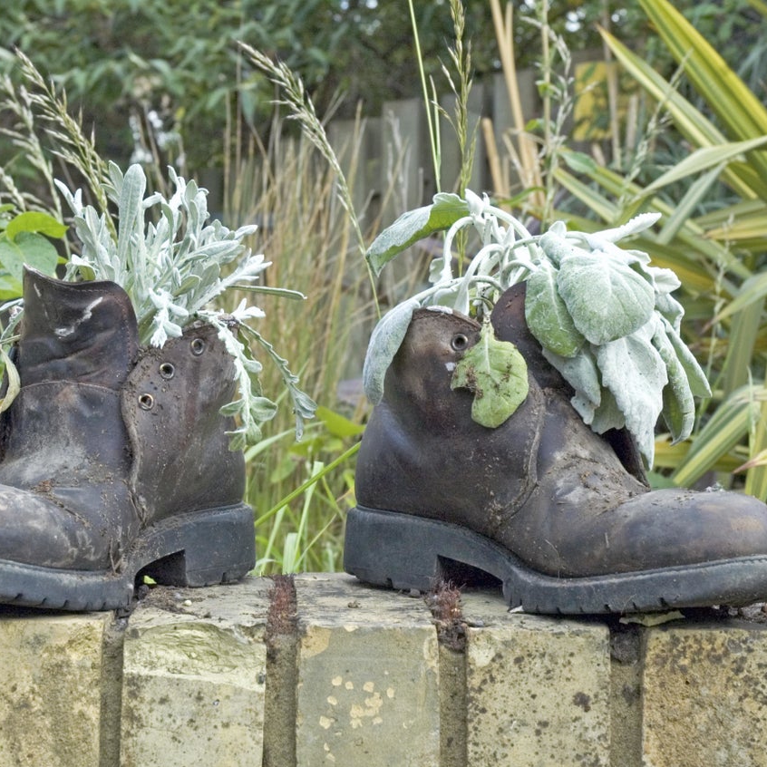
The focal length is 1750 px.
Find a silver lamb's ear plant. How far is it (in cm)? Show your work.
Location: (561, 312)
Edge pixels: (375, 240), (707, 384)
Size in pixels = sqrt((707 - 375)^2 + (384 - 240)^2) = 362 px
True size ≈ 22.2 cm
Distance from the camera = focal length * true size / size in pixels = 1750 * 22.2 / 362 = 107.3 cm
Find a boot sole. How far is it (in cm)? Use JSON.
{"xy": [549, 594], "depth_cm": 101.5}
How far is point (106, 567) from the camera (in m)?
1.026
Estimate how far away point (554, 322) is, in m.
1.053
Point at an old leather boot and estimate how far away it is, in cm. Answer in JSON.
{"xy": [538, 498], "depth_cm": 105.1}
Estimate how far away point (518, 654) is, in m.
0.993
